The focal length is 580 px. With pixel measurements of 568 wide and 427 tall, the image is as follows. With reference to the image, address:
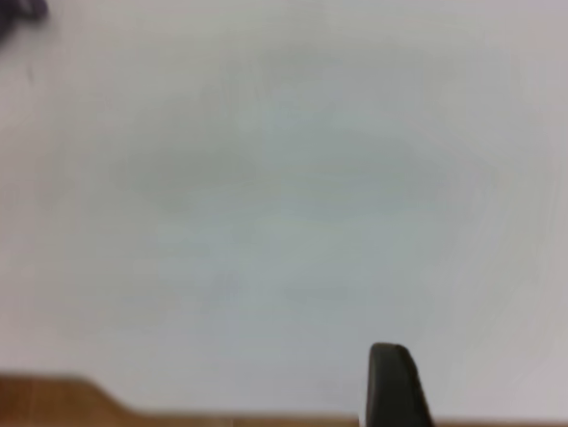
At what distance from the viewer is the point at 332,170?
0.494 m

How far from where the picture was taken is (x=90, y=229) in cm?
47.3

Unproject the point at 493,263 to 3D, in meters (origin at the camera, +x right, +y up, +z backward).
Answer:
(0.167, -0.040, -0.471)

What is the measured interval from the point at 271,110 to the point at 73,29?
193 mm

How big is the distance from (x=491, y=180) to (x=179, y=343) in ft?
0.939

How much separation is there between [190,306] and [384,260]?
0.158 meters

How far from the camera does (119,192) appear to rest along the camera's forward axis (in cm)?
48.4

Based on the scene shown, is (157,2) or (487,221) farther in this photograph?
(157,2)

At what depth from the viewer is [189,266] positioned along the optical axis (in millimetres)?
464

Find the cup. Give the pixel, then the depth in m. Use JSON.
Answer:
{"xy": [2, 13], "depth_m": 0.496}

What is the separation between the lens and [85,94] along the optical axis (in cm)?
51.0

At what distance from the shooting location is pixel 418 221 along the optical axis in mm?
481

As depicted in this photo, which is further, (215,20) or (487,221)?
(215,20)

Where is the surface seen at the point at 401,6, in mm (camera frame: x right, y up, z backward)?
(108, 189, -544)

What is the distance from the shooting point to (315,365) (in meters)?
0.440

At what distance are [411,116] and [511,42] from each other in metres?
0.119

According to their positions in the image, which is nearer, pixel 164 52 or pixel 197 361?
pixel 197 361

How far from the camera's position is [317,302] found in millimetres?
457
